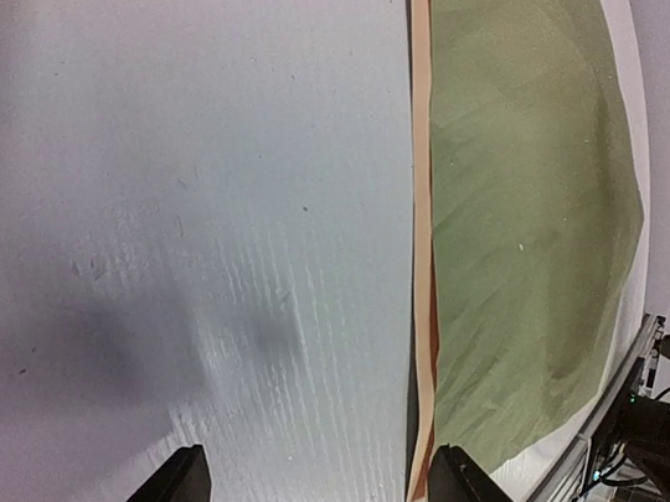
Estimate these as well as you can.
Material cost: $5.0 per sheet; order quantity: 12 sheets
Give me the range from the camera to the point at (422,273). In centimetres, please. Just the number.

15.7

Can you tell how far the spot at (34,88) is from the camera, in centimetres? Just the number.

7.2

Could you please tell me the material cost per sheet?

The material cost is $5.0 per sheet.

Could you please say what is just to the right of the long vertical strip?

It is a large, slightly wrinkled sheet of green material.

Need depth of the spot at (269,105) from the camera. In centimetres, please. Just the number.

11.0

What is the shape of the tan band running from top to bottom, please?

Long, narrow strip

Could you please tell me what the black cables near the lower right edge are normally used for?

Carrying power or signals

